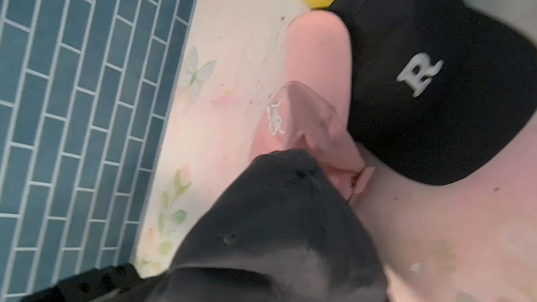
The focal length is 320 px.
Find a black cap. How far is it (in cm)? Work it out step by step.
Location: (450, 77)
Edges: (329, 7), (510, 140)
Span in the image = √((510 - 329)² + (140 - 7)²) = 225 px
Physical span ≈ 22.1 cm
Distance from the camera = focal length · physical span / span in the image = 320 · 22.1 / 225 = 31.4 cm
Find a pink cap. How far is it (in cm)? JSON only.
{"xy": [306, 114], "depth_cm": 32.9}
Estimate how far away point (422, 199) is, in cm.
34.9
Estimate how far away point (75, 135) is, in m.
0.653
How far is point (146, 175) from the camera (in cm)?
78.5
